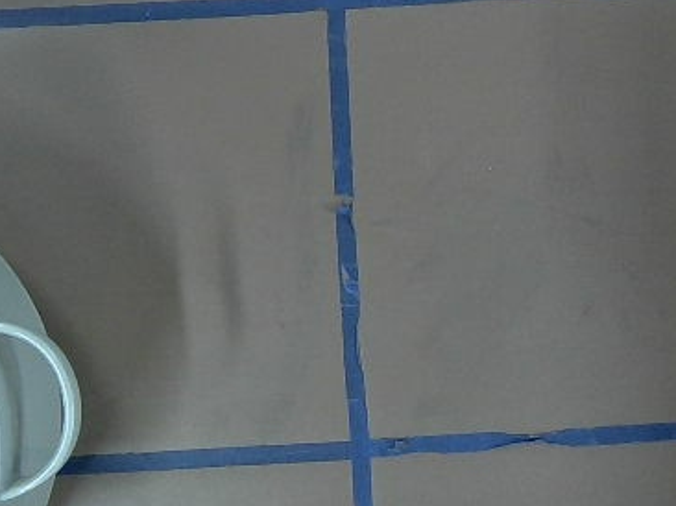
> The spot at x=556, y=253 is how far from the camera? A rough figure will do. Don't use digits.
four hundred fifty-eight millimetres
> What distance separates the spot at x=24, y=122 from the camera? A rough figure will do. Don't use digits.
four hundred forty-four millimetres
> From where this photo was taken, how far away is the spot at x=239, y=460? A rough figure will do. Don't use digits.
four hundred forty-six millimetres
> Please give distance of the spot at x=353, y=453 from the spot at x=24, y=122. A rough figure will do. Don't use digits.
two hundred forty-five millimetres
